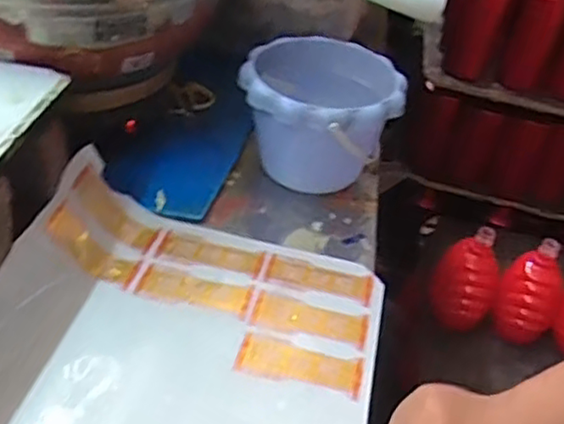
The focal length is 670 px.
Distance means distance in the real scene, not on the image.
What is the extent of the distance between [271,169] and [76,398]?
0.298 m

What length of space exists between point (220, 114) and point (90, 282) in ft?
0.906

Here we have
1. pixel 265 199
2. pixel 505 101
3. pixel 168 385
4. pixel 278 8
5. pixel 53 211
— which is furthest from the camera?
pixel 505 101

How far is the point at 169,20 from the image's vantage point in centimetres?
55.2

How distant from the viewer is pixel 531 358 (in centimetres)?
100.8

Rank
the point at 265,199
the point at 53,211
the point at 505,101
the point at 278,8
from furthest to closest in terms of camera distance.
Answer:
the point at 505,101
the point at 278,8
the point at 265,199
the point at 53,211

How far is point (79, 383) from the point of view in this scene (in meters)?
0.465

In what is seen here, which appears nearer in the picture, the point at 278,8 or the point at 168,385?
the point at 168,385

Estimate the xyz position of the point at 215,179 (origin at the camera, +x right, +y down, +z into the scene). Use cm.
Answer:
(-6.5, -3.2, 65.9)

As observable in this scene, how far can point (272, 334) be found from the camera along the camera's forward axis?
515mm

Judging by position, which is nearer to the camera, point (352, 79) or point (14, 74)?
point (14, 74)

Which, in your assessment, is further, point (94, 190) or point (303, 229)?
point (303, 229)

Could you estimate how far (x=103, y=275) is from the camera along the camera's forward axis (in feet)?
1.788

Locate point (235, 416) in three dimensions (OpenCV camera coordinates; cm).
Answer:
(-3.2, 13.9, 45.5)

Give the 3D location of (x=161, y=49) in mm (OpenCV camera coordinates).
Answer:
(-104, -140, 575)

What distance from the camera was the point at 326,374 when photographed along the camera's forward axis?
1.609ft

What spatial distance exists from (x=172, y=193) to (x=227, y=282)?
0.122 metres

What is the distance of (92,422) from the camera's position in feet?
1.454

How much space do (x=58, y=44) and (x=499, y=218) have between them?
3.410 ft

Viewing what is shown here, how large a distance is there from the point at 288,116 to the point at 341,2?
255mm

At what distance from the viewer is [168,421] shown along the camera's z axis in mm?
452

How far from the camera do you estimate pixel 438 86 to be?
1.218 m

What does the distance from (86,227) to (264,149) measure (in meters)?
0.196
